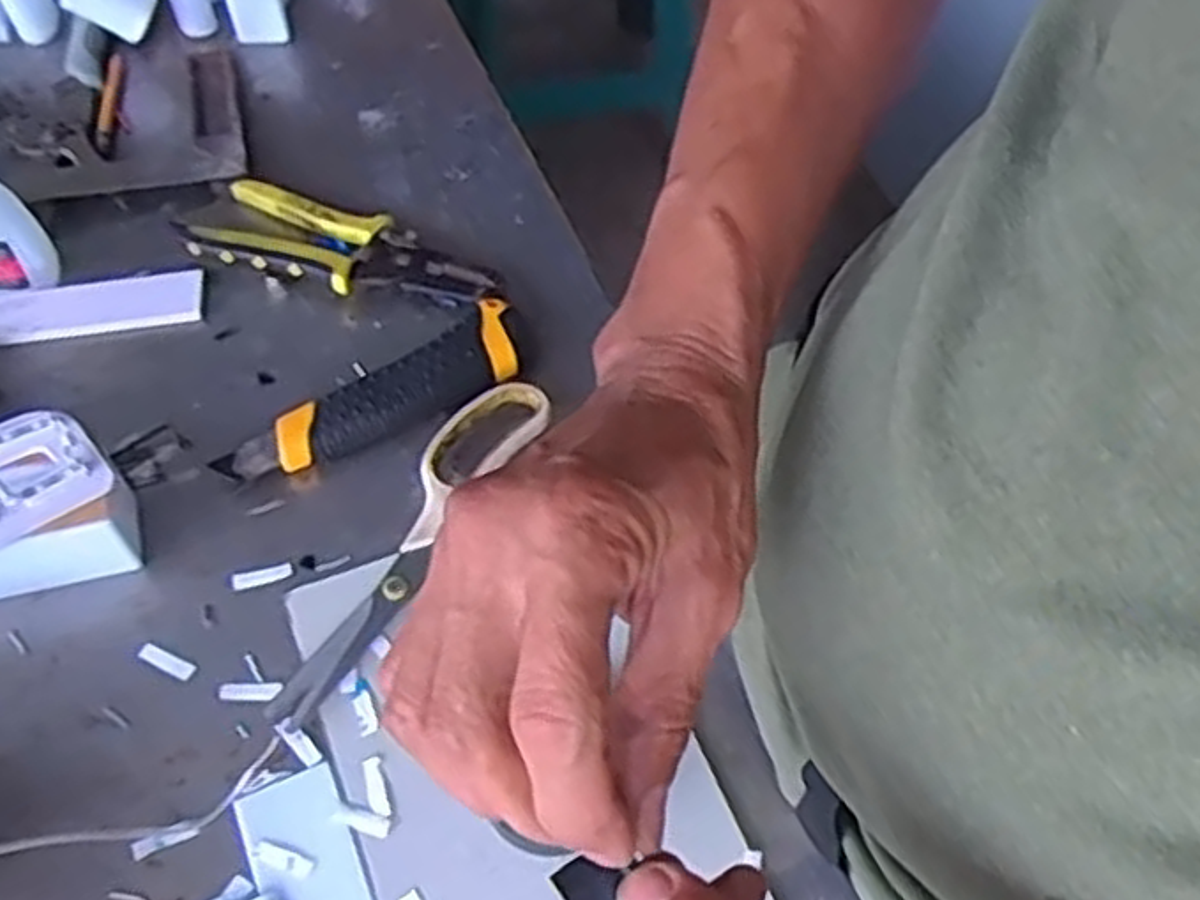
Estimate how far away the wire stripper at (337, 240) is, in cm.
58.8
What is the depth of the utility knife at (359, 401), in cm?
53.8
